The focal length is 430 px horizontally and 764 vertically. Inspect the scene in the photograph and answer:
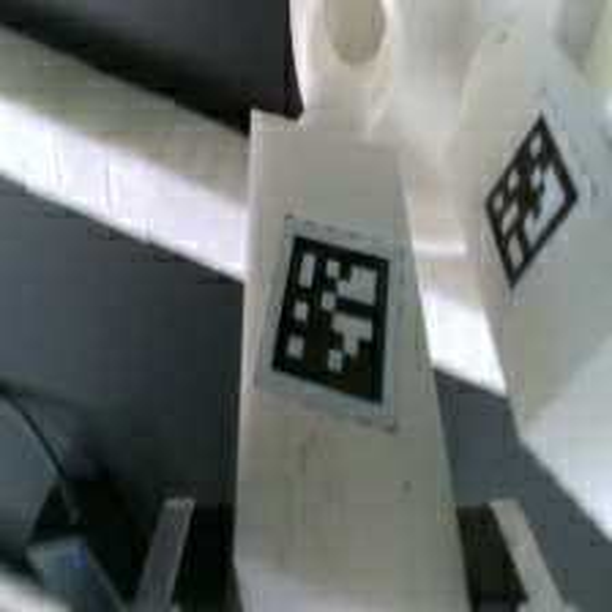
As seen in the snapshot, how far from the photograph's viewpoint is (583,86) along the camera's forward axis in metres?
0.115

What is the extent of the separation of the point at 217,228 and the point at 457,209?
0.090m

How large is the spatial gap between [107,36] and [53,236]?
0.078 m

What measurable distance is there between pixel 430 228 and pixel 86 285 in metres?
0.181

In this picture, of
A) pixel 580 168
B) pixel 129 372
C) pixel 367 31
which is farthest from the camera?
pixel 129 372

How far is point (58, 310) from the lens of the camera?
0.243 m

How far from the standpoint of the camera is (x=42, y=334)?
0.252 m

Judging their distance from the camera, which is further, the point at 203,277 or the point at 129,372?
the point at 129,372

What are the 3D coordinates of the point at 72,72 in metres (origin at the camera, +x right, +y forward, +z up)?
(-0.099, 0.179, 0.053)

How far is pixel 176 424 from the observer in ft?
0.873

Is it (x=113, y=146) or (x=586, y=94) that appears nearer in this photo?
(x=586, y=94)

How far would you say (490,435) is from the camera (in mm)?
233

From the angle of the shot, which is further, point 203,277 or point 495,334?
point 203,277

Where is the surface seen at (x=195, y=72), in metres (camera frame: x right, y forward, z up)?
(-0.048, 0.181, 0.054)

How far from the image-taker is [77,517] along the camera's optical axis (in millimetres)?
283

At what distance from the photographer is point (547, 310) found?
10.3 cm

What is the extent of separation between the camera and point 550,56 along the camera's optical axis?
12.2 centimetres

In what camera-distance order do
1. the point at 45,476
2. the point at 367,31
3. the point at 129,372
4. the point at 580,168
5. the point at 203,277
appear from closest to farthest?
the point at 580,168 → the point at 367,31 → the point at 203,277 → the point at 129,372 → the point at 45,476

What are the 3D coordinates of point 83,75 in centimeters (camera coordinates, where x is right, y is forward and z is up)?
(-9.4, 18.0, 5.3)

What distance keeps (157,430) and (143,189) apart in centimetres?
12.8

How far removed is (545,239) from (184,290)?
0.171m

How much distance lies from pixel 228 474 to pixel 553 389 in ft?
0.710

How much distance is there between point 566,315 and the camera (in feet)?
0.323
